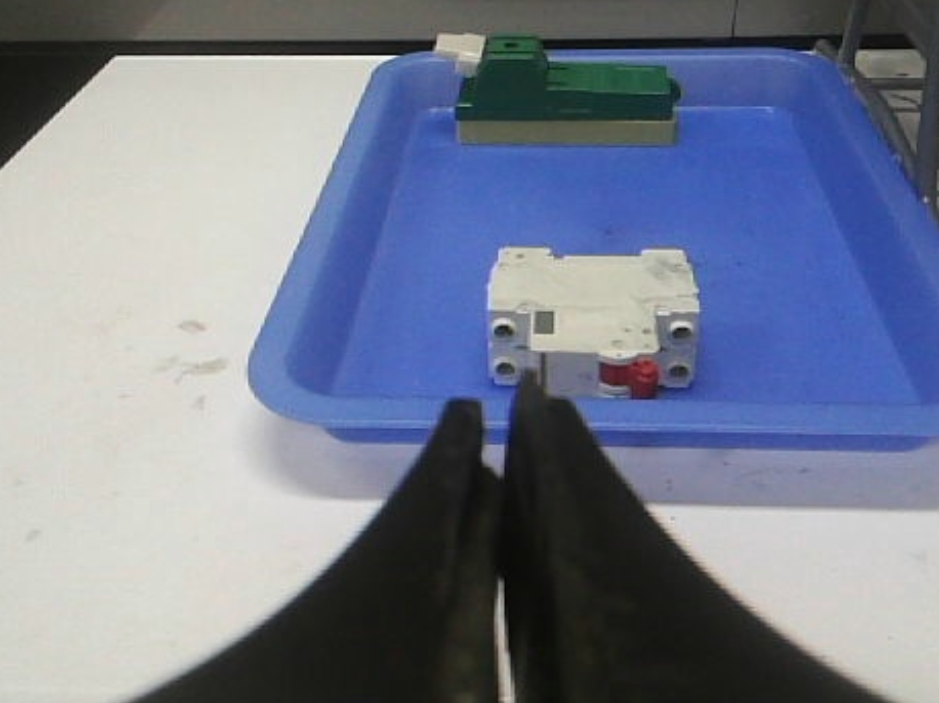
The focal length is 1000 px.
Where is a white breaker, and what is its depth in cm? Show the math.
Pixel: (603, 326)
Edges: (488, 320), (697, 323)
Size in pixels = √((697 − 488)² + (323 − 320)²) = 209 px
Physical size ≈ 7.4 cm
Depth = focal length × physical size / size in pixels = 1000 × 7.4 / 209 = 35.4 cm
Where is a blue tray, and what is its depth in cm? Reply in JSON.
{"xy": [849, 337], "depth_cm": 39.7}
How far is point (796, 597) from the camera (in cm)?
29.5
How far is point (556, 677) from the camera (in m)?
0.074
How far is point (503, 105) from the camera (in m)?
0.539
